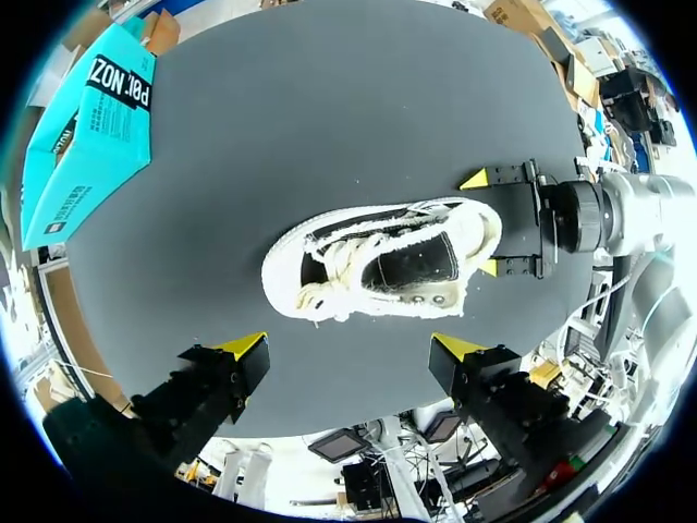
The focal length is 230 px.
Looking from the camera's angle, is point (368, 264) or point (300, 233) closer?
point (368, 264)

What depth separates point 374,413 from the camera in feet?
0.994

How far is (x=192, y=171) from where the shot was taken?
8.50 inches

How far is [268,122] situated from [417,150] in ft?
0.576

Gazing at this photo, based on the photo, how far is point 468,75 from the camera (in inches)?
9.01

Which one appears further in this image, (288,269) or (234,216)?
(234,216)

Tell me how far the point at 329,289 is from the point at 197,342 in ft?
0.748

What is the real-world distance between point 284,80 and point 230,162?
0.398 feet

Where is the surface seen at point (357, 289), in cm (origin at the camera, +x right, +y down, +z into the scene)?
(0.5, 2.5, 17.0)

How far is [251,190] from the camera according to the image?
0.230 metres

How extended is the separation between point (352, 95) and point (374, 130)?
0.053 m

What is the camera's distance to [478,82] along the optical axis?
9.12 inches

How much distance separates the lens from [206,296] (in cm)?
24.3

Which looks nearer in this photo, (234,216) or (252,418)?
(234,216)

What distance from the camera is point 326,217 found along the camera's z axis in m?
0.225

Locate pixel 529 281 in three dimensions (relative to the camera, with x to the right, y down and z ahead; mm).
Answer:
(297, 43, 295)

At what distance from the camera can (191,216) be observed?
0.225 meters
